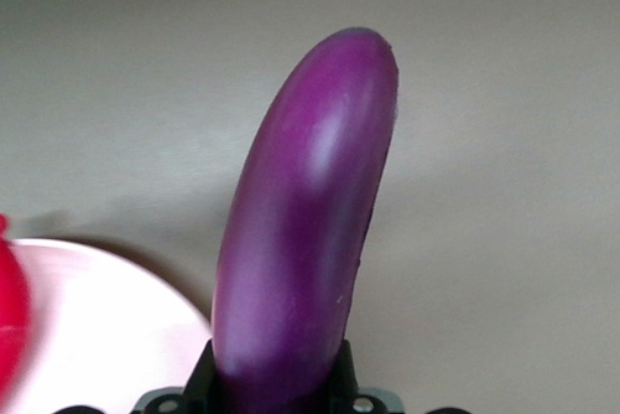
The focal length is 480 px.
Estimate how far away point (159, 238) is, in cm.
24.2
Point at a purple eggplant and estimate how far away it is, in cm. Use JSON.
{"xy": [307, 189], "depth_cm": 11.1}
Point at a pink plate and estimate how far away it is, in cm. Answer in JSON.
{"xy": [118, 335], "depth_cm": 23.1}
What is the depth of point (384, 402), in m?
0.120
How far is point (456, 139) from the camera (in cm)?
25.3
